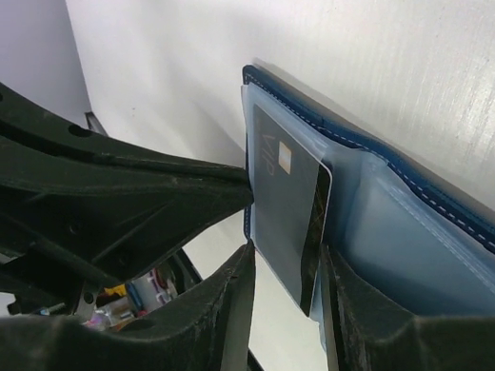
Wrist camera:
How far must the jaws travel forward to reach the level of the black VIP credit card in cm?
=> 1.8
